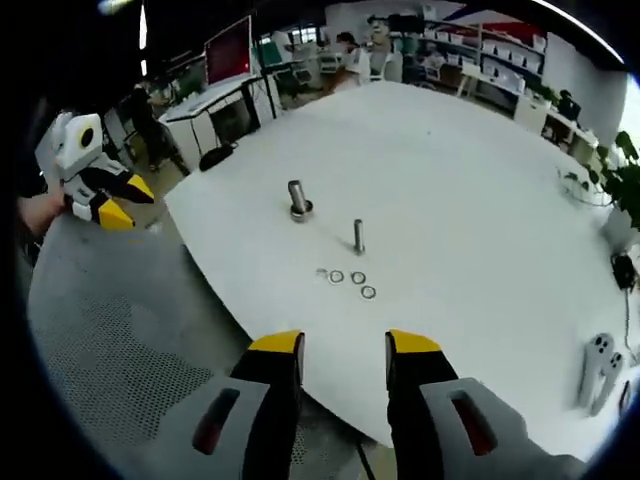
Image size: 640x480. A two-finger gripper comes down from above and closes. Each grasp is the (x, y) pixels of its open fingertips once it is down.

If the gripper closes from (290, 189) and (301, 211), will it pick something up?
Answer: Yes

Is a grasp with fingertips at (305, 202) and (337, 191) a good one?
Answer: No

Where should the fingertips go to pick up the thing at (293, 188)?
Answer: [[282, 205], [314, 194]]

